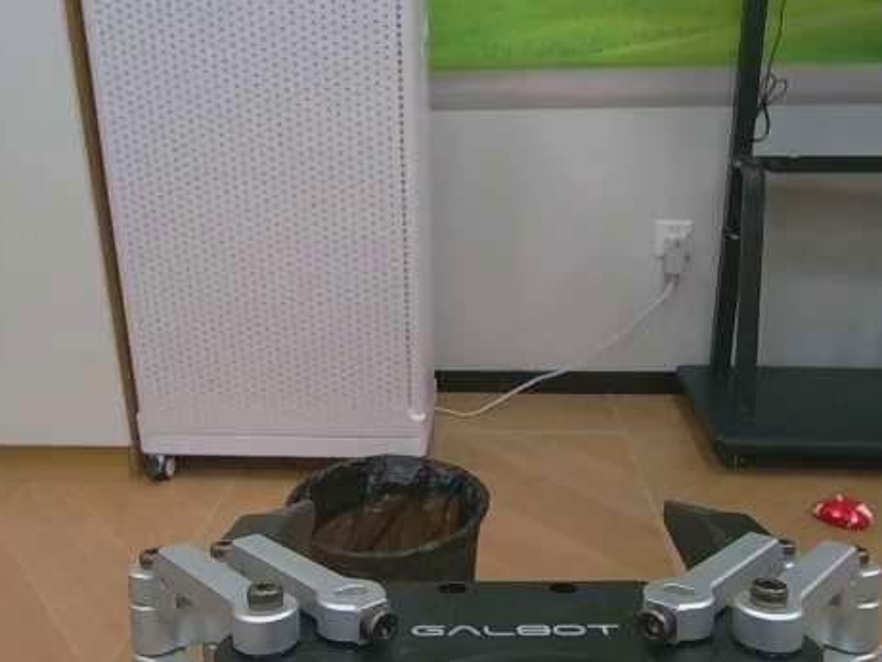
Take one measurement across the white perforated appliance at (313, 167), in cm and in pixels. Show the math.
Real size ≈ 56.1 cm
Edges: (107, 174), (426, 164)
Size in the image = √((426 - 107)² + (174 - 164)²) = 319 px
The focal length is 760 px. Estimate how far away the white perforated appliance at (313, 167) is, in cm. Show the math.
Depth = focal length × real size / size in the image = 760 × 56.1 / 319 = 133.7 cm
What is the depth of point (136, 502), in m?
1.41
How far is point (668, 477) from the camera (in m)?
1.49
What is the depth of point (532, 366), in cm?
190.7
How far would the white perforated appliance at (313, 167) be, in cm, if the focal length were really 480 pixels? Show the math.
Depth = focal length × real size / size in the image = 480 × 56.1 / 319 = 84.4 cm
